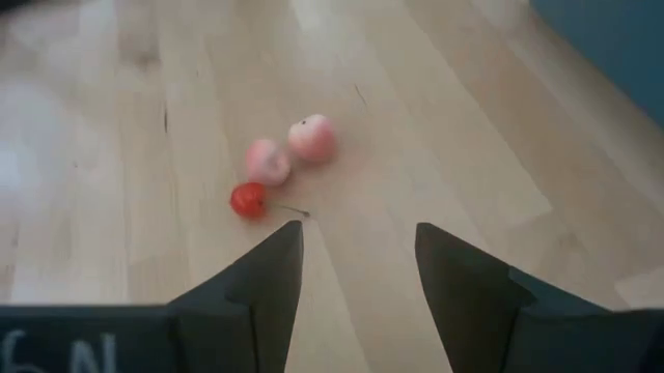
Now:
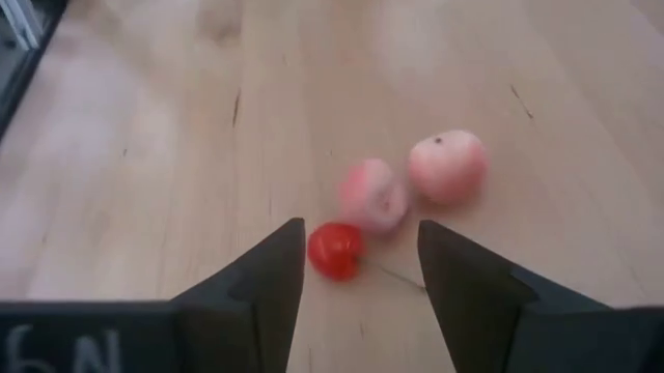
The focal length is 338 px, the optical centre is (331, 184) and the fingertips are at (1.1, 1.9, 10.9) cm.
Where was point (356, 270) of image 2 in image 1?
[263, 210]
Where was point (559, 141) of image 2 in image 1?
[381, 117]
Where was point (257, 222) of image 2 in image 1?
[194, 195]
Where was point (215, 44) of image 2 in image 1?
[137, 68]
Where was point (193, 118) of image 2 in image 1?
[130, 132]
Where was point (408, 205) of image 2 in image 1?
[291, 166]
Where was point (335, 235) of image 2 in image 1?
[247, 190]
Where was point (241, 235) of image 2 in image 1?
[183, 207]
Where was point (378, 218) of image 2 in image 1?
[272, 176]
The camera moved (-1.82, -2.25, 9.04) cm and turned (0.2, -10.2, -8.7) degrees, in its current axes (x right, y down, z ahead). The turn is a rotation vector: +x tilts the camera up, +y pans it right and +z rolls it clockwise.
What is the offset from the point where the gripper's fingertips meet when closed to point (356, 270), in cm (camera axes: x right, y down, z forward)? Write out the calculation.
In image 1: (263, 210)
Lens distortion: small
Corrected for the turn = (263, 210) rotated by (-0.2, 10.2, 8.7) degrees = (321, 205)
Disparity in y = 205 - 270 = -65 px
Pixels from centre = 205 - 184 = 21 px
Depth = (focal length * move down - pixels from centre * move ahead) / disparity = (338 * (-2.25) - 21 * 9.04) / (-65) = (-760.5 - 189.84) / (-65) = -950.34 / (-65) = 14.6 cm
Right of the camera = (x - centre x) * depth / focal length = (356 - 331) * 14.6 / 338 = 1.1 cm
Down from the camera = (y - centre y) * depth / focal length = (270 - 184) * 14.6 / 338 = 3.7 cm
From the fingertips = (right, down, depth) - fingertips = (1.1, 3.7, 14.6) - (1.1, 1.9, 10.9) = (0.0, 1.8, 3.7) cm
Between the fingers? no
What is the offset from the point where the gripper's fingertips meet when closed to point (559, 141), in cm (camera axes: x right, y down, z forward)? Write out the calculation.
In image 1: (381, 117)
Lens distortion: small
Corrected for the turn = (381, 117) rotated by (-0.2, 10.2, 8.7) degrees = (455, 129)
Disparity in x = 455 - 559 = -104 px
Pixels from centre = 455 - 331 = 124 px
Depth = (focal length * move right - pixels from centre * move ahead) / disparity = (338 * (-1.82) - 124 * 9.04) / (-104) = (-615.16 - 1120.96) / (-104) = -1736.12 / (-104) = 16.7 cm
Right of the camera = (x - centre x) * depth / focal length = (559 - 331) * 16.7 / 338 = 11.3 cm
Down from the camera = (y - centre y) * depth / focal length = (141 - 184) * 16.7 / 338 = -2.1 cm
From the fingertips = (right, down, depth) - fingertips = (11.3, -2.1, 16.7) - (1.1, 1.9, 10.9) = (10.2, -4.0, 5.8) cm
Between the fingers? no
